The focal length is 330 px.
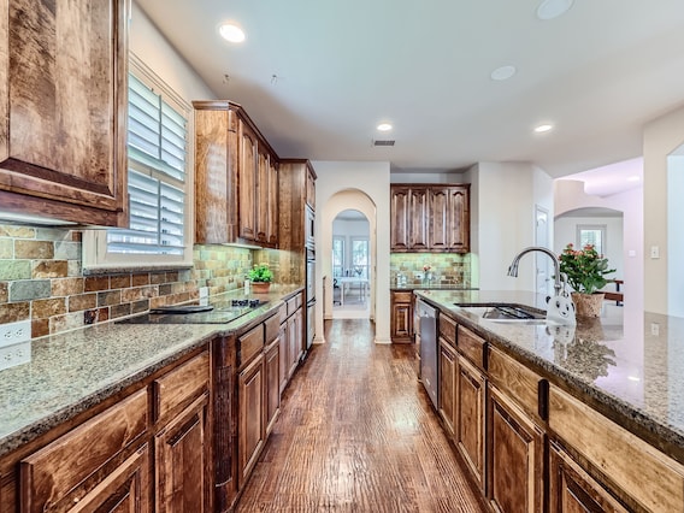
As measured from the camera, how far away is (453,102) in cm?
303

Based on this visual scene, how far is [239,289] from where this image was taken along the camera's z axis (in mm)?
3535

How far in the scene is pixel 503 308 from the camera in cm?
234

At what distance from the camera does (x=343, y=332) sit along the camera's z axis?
5656mm

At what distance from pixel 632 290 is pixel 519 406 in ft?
24.3

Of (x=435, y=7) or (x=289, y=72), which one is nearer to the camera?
(x=435, y=7)

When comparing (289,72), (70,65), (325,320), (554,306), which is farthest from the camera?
(325,320)

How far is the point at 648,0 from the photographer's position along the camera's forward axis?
5.73 feet

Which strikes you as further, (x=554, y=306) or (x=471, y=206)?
(x=471, y=206)

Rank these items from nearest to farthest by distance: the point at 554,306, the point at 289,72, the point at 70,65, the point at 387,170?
the point at 70,65 → the point at 554,306 → the point at 289,72 → the point at 387,170

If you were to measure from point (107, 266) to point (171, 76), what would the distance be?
141 cm

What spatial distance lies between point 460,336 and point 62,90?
2.10 metres

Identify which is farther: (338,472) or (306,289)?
(306,289)

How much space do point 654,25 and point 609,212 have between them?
29.5 feet

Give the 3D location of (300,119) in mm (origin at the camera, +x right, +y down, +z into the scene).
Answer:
(-429, -1437, 3457)

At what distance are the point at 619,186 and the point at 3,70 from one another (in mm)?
8942

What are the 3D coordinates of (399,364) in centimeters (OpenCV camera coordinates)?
(71, 132, 397)

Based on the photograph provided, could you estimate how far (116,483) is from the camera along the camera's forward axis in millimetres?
936

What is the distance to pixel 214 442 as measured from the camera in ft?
5.22

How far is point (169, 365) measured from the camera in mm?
1216

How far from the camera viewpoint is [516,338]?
4.35 feet

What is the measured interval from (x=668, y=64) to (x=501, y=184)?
2617mm

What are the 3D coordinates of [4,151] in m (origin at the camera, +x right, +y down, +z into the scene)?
(-0.86, -0.27, 0.88)
